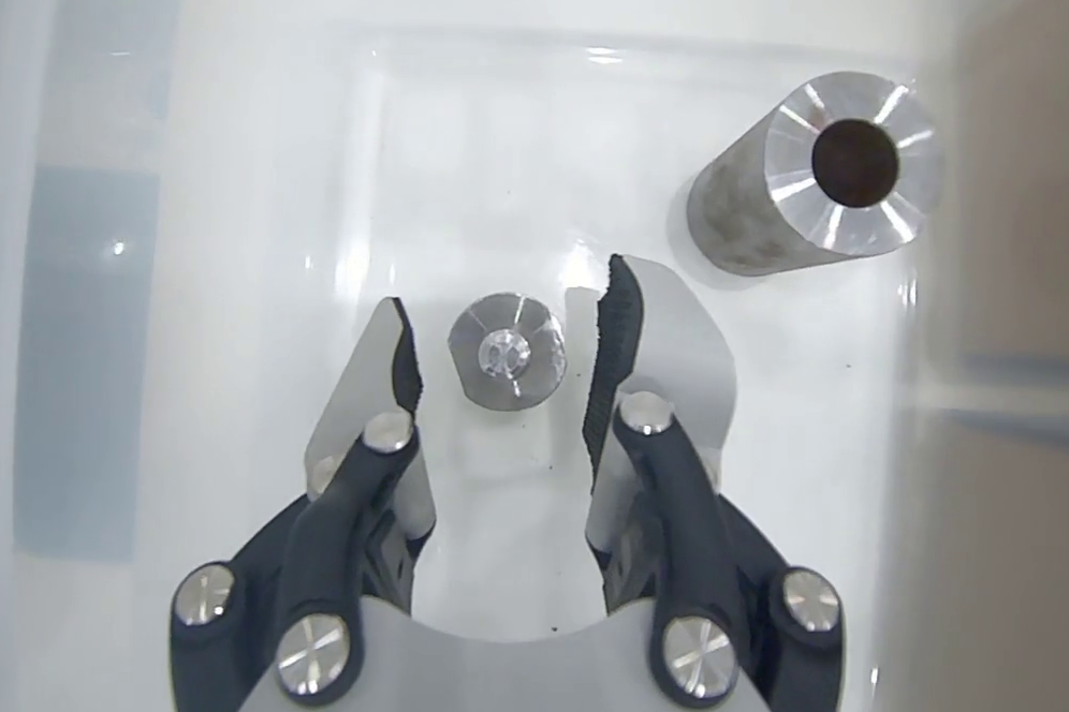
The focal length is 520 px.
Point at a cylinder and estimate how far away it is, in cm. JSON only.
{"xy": [840, 175], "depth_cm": 10.4}
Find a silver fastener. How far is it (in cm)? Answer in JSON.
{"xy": [316, 647], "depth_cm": 5.6}
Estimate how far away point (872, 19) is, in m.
0.149
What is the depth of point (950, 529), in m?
0.130
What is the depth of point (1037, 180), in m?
0.120
